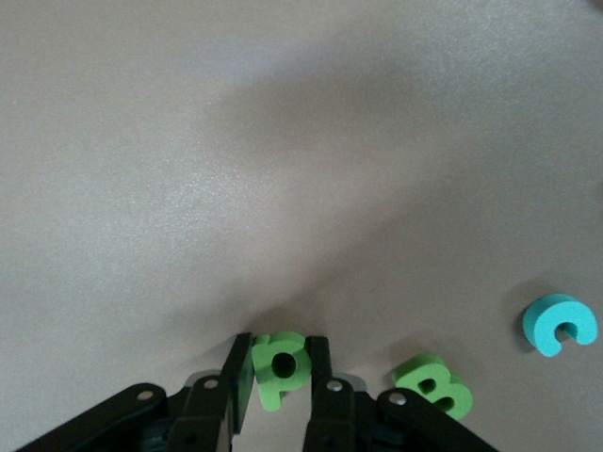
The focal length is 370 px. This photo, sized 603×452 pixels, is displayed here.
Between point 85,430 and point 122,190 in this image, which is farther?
point 122,190

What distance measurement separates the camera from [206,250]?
147 millimetres

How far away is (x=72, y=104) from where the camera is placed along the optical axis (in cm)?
13.6

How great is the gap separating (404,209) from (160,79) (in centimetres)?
10.4

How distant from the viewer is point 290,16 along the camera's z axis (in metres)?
0.129

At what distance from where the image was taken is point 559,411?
0.161 meters

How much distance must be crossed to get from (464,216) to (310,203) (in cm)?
6.1

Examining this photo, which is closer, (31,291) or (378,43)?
(378,43)

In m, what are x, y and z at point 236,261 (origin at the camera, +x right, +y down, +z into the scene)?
(-0.028, 0.013, 0.148)

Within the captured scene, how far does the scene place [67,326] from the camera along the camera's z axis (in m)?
0.155

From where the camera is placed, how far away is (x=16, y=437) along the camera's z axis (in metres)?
0.167

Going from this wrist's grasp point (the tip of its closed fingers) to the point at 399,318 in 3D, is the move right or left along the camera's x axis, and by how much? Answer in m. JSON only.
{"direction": "right", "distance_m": 0.050}

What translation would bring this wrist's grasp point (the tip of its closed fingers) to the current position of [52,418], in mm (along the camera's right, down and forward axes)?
(-104, 24, 1)

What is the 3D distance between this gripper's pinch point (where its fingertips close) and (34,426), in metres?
0.116

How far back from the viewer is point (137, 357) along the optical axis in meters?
0.158

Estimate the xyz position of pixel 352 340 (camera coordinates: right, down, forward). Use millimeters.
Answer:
(21, 47, 155)

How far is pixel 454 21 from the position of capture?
12.9 cm

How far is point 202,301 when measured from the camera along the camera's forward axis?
0.499ft

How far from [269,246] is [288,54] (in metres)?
0.072

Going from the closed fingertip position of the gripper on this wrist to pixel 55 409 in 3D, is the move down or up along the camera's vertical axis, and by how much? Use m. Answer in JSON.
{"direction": "down", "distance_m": 0.019}

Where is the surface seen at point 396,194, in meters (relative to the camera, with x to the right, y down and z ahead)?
(0.036, -0.014, 0.142)

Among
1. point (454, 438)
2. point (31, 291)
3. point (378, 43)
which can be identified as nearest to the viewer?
point (454, 438)

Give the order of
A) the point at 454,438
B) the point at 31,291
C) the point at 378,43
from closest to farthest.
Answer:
the point at 454,438
the point at 378,43
the point at 31,291

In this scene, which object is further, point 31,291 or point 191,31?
point 31,291

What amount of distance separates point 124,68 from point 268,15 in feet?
0.183

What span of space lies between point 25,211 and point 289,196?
0.106m

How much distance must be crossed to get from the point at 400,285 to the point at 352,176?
0.161 ft
